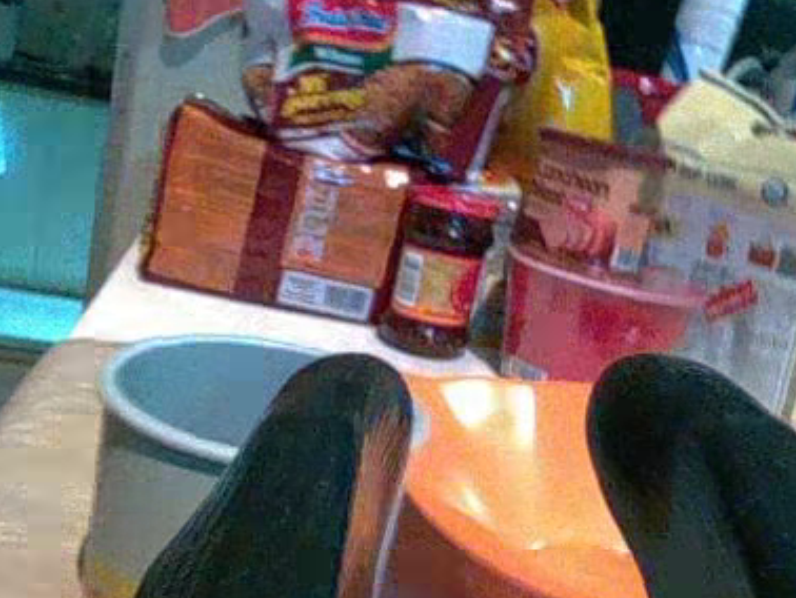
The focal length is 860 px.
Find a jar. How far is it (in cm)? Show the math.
Pixel: (447, 224)
Opposite edges: (417, 354), (458, 191)
Apparent span = sqrt((458 - 417)**2 + (354 - 191)**2) = 168 px
Actual span ~ 10.7 cm
Depth = focal length * actual span / apparent span = 860 * 10.7 / 168 = 54.8 cm
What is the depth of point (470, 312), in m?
0.559
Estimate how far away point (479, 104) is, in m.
0.555
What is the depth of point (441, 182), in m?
0.570
